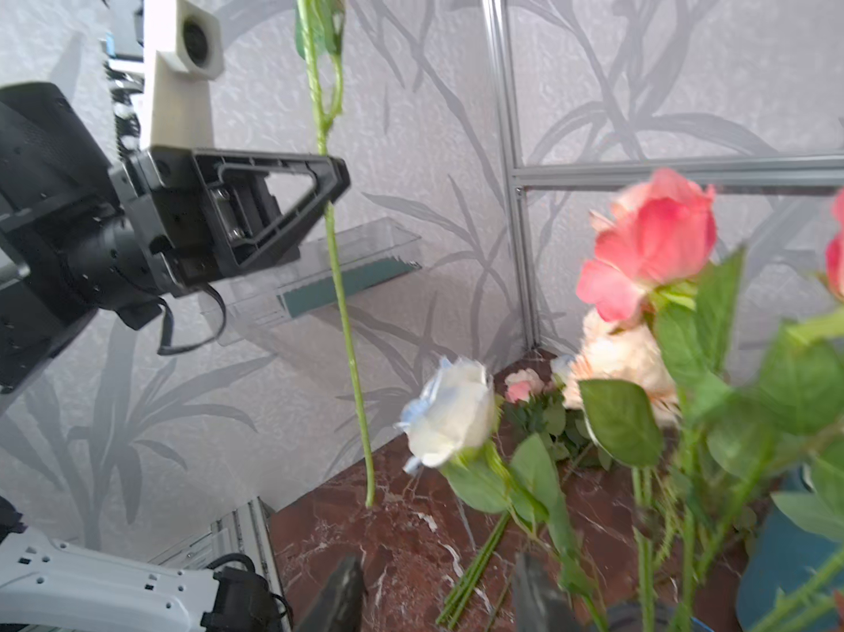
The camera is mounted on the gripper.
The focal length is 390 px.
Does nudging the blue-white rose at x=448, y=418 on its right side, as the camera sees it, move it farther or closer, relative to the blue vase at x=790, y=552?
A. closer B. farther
B
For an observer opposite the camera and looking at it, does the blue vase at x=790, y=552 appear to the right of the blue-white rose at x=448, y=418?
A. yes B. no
B
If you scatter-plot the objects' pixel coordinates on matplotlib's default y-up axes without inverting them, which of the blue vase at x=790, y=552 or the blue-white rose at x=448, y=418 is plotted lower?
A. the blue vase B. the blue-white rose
B
